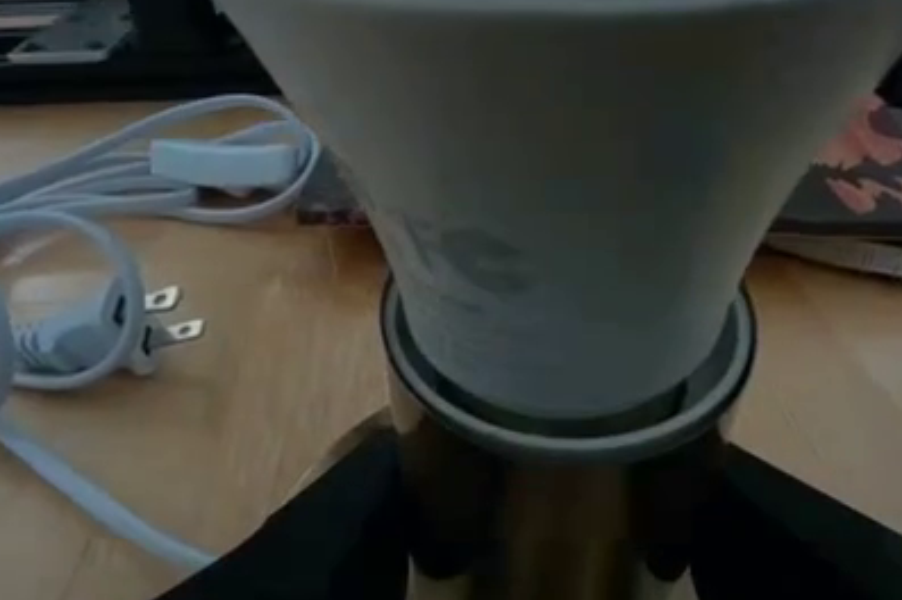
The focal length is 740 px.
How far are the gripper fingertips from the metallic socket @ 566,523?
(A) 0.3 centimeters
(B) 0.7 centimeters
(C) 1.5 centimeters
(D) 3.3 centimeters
(D) 3.3 centimeters

